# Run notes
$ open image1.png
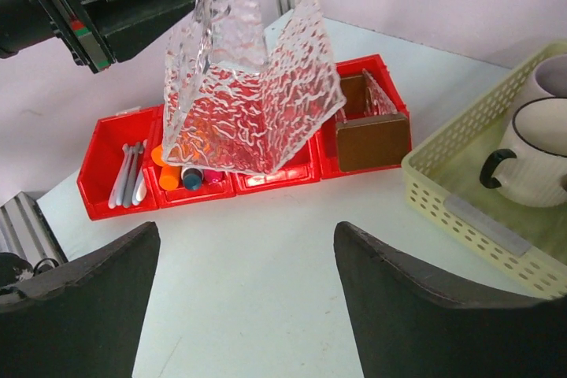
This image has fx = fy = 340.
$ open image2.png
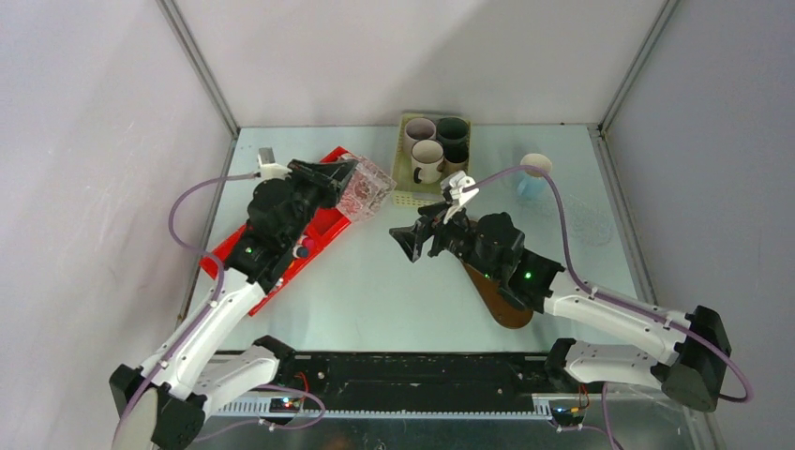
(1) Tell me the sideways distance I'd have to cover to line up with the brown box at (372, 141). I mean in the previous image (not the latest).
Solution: right 5.7 inches
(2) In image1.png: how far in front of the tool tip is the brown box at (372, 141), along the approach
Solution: ~8.1 inches
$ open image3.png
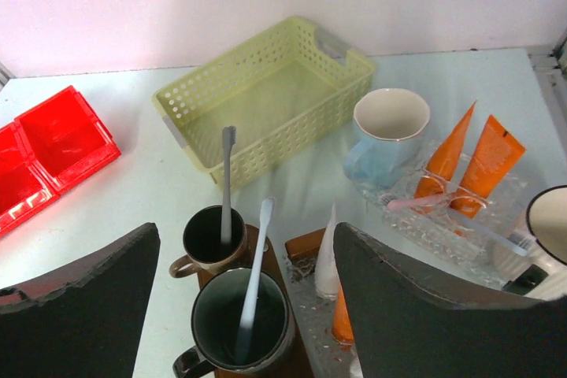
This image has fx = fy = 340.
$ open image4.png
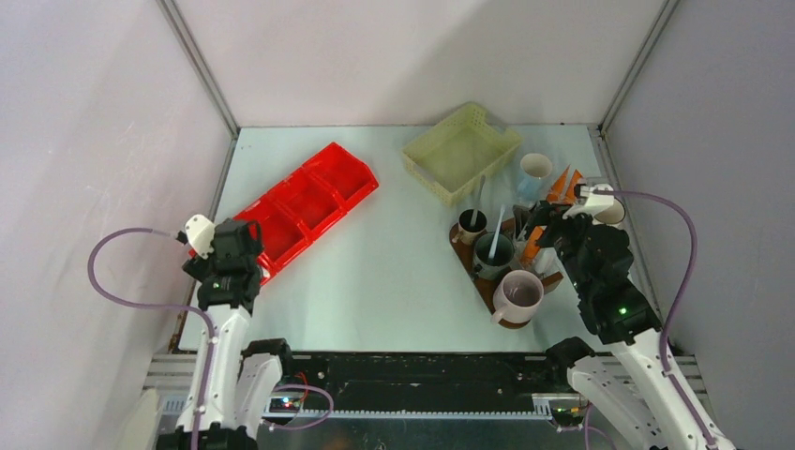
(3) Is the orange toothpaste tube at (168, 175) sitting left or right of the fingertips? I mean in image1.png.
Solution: left
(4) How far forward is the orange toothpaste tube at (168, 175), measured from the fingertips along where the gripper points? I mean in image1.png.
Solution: ~9.5 inches
